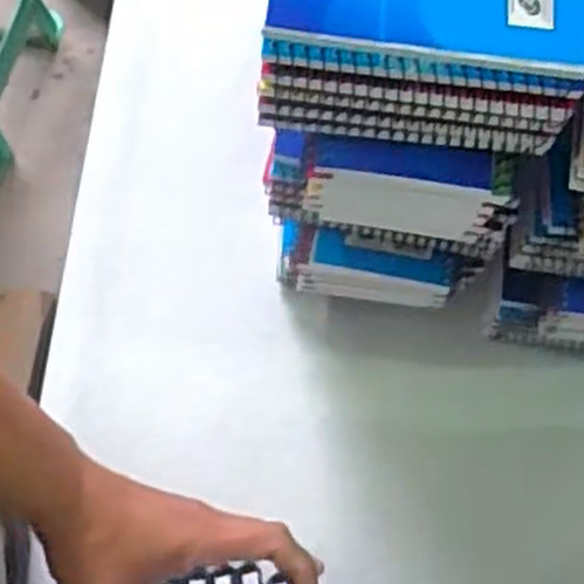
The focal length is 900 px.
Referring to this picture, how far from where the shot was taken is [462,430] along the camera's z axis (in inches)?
23.10

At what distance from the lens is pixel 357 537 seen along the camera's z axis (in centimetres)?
56.7

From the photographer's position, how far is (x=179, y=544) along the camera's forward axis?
45.2 centimetres

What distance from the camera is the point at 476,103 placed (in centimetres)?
36.4

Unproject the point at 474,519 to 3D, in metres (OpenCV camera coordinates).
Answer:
(0.116, 0.143, 0.568)

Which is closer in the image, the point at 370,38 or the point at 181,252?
the point at 370,38

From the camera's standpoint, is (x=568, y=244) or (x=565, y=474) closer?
(x=568, y=244)

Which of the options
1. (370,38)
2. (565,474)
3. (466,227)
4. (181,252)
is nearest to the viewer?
(370,38)

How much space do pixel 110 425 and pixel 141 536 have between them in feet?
0.482

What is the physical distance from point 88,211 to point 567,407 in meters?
0.368

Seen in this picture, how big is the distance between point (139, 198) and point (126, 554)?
30.5 centimetres

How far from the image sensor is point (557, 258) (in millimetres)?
481

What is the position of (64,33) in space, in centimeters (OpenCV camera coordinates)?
(-42.0, -48.2, 169.5)

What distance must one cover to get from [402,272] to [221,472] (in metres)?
0.178

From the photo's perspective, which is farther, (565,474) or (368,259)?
(565,474)

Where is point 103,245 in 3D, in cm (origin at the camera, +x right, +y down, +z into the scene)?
(-13.4, -3.4, 65.7)

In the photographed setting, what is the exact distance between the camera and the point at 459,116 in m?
0.375

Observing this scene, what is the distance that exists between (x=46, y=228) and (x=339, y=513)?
3.771ft

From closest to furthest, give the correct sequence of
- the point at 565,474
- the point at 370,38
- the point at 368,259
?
the point at 370,38 → the point at 368,259 → the point at 565,474

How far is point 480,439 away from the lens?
1.915 ft

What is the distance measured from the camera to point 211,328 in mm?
615

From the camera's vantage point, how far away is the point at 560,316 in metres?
0.507

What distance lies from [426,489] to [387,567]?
0.053 metres
